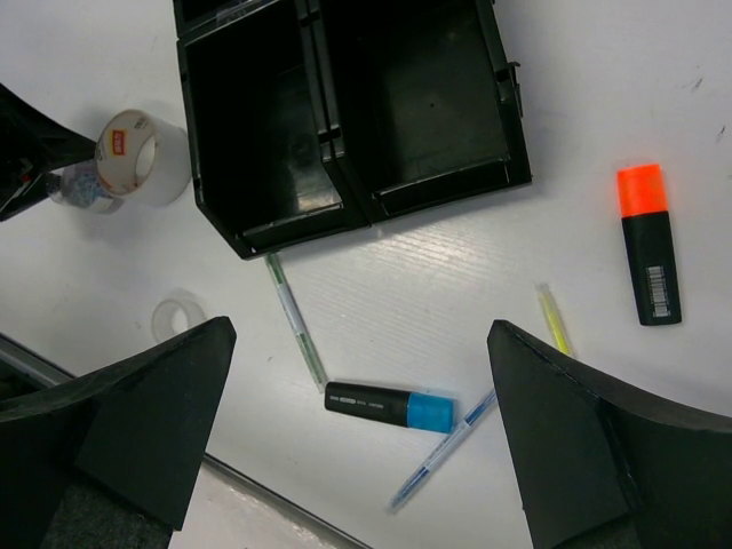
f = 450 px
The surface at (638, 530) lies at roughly 7cm from the camera.
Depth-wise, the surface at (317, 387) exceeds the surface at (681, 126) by 9cm.
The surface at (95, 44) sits 51cm from the camera.
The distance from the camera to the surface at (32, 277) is 53cm.
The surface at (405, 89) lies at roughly 37cm from the camera.
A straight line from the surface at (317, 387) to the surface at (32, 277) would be 40cm long.
